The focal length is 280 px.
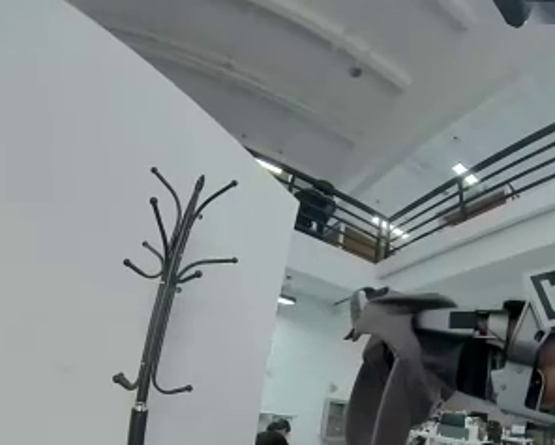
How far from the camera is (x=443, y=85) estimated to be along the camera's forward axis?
401.0 centimetres

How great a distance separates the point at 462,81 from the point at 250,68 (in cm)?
364.7

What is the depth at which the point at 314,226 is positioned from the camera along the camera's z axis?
3646mm

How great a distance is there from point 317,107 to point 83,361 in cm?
566.8

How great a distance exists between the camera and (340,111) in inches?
216.99

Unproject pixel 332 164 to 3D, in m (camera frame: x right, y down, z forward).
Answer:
(1.154, -1.279, 6.292)

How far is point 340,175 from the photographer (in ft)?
19.328

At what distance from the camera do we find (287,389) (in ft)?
11.410

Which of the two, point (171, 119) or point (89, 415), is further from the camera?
point (171, 119)

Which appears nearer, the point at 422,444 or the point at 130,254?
the point at 130,254

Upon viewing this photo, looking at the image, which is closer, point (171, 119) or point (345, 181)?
point (171, 119)

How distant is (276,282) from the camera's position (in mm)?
1286

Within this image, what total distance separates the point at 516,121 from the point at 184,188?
16.914ft

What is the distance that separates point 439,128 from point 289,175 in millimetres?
2306

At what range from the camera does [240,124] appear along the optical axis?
6.549 meters

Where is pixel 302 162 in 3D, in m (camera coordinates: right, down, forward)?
(0.539, -1.340, 6.567)

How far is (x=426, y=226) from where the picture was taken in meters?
3.655

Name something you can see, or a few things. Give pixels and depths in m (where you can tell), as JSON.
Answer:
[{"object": "stand", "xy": [162, 335], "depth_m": 0.802}, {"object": "held garment", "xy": [379, 378]}]
